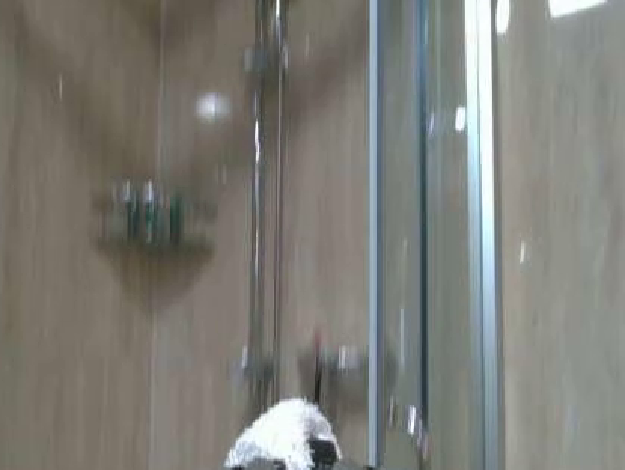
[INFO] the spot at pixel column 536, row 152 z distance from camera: 34.0 inches
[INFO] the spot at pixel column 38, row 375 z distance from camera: 39.4 inches
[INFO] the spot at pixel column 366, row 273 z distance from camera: 40.5 inches
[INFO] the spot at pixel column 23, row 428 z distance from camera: 37.7 inches
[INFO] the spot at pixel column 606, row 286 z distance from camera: 31.4 inches
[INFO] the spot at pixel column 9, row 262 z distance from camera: 38.2 inches
